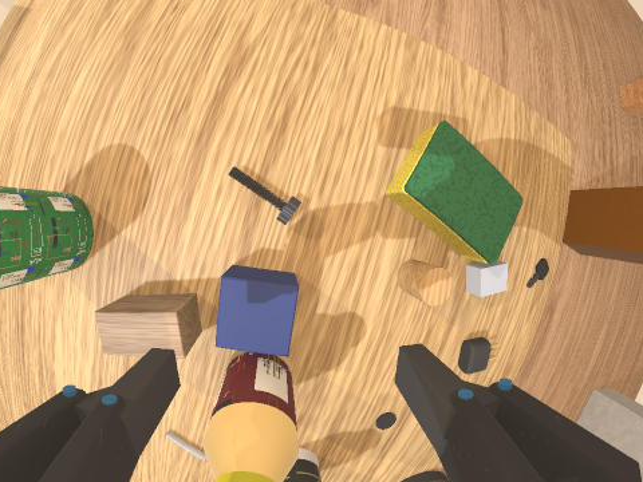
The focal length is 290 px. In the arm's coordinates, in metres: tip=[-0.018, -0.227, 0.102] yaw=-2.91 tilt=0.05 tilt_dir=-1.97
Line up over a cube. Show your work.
Cube: pixel (256, 309)
Where the gripper would land: (283, 316)
Offset right in the picture ≈ -0.015 m
Offset up in the picture ≈ 0.005 m
Picture right, in the arm's axes = (cos(yaw), sin(yaw)) = (cos(-2.91), sin(-2.91)) = (-0.973, -0.230)
Picture up, in the arm's axes = (-sin(yaw), cos(yaw)) = (0.230, -0.973)
Move = offset right * picture right + offset up * picture up = -0.015 * (-0.973, -0.230) + 0.005 * (0.230, -0.973) = (0.016, -0.001) m
New position = tip + move = (-0.018, -0.227) + (0.016, -0.001) = (-0.002, -0.228) m
Distance to move = sqrt(0.016^2 + (-0.001)^2) = 0.016 m
Lined up before moving (within 0.02 m)? 0.016 < 0.02, so yes
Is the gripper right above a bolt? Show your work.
Bolt: pixel (267, 194)
Where the gripper would land: (283, 316)
Offset right in the picture ≈ -0.008 m
Offset up in the picture ≈ 0.073 m
Picture right, in the arm's axes = (cos(yaw), sin(yaw)) = (cos(-2.91), sin(-2.91)) = (-0.973, -0.230)
Picture up, in the arm's axes = (-sin(yaw), cos(yaw)) = (0.230, -0.973)
Move = offset right * picture right + offset up * picture up = -0.008 * (-0.973, -0.230) + 0.073 * (0.230, -0.973) = (0.025, -0.069) m
New position = tip + move = (-0.018, -0.227) + (0.025, -0.069) = (0.007, -0.296) m
Distance to move = sqrt(0.025^2 + (-0.069)^2) = 0.073 m
Lined up (within 0.02 m)? 0.073 >= 0.02, so no
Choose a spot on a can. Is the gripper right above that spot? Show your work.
Can: pixel (6, 237)
Where the gripper would land: (283, 316)
Offset right in the picture ≈ -0.150 m
Offset up in the picture ≈ 0.053 m
Picture right, in the arm's axes = (cos(yaw), sin(yaw)) = (cos(-2.91), sin(-2.91)) = (-0.973, -0.230)
Picture up, in the arm's axes = (-sin(yaw), cos(yaw)) = (0.230, -0.973)
Move = offset right * picture right + offset up * picture up = -0.150 * (-0.973, -0.230) + 0.053 * (0.230, -0.973) = (0.158, -0.017) m
New position = tip + move = (-0.018, -0.227) + (0.158, -0.017) = (0.140, -0.244) m
Distance to move = sqrt(0.158^2 + (-0.017)^2) = 0.159 m
Lined up (within 0.02 m)? 0.159 >= 0.02, so no
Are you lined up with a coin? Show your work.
Coin: pixel (386, 421)
Where the gripper would land: (283, 316)
Offset right in the picture ≈ 0.093 m
Offset up in the picture ≈ -0.126 m
Picture right, in the arm's axes = (cos(yaw), sin(yaw)) = (cos(-2.91), sin(-2.91)) = (-0.973, -0.230)
Picture up, in the arm's axes = (-sin(yaw), cos(yaw)) = (0.230, -0.973)
Move = offset right * picture right + offset up * picture up = 0.093 * (-0.973, -0.230) + (-0.126) * (0.230, -0.973) = (-0.119, 0.101) m
New position = tip + move = (-0.018, -0.227) + (-0.119, 0.101) = (-0.137, -0.126) m
Distance to move = sqrt((-0.119)^2 + 0.101^2) = 0.156 m
Lined up (within 0.02 m)? 0.156 >= 0.02, so no
